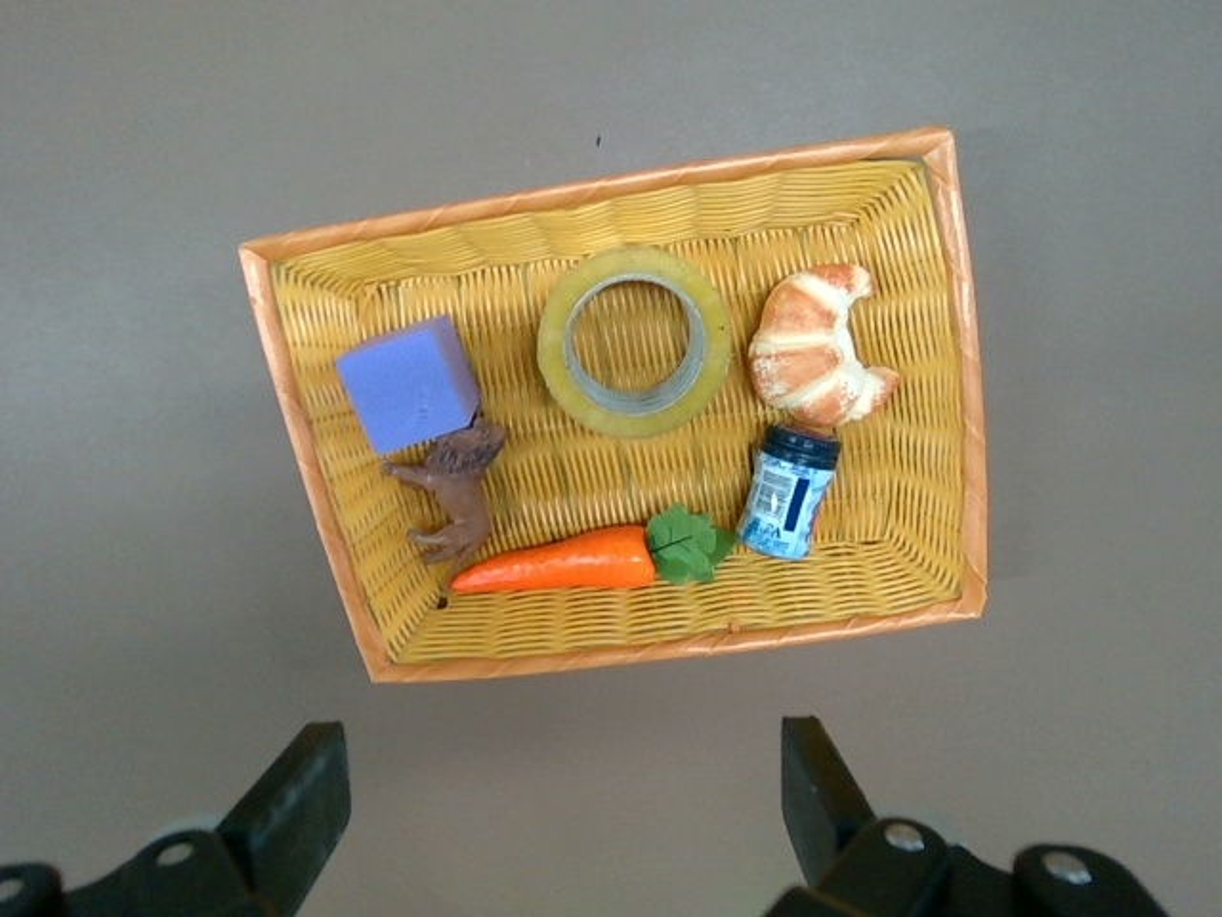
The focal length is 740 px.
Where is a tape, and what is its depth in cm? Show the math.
Position in the image: (634, 415)
Edge pixels: (537, 341), (730, 341)
Size in pixels = 730 - 537 = 193 px
Actual size ≈ 11.0 cm
Distance = focal length × actual size / size in pixels = 740 × 11.0 / 193 = 42.2 cm
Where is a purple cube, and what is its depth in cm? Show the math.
Position in the image: (409, 381)
Edge pixels: (353, 407), (468, 365)
Size in pixels = √((468 - 353)² + (407 - 365)²) = 122 px
Actual size ≈ 7.3 cm
Distance = focal length × actual size / size in pixels = 740 × 7.3 / 122 = 44.3 cm
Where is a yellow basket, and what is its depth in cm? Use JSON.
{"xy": [898, 558], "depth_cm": 48.6}
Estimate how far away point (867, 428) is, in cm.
47.9
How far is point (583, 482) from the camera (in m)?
0.501
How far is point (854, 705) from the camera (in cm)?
53.6
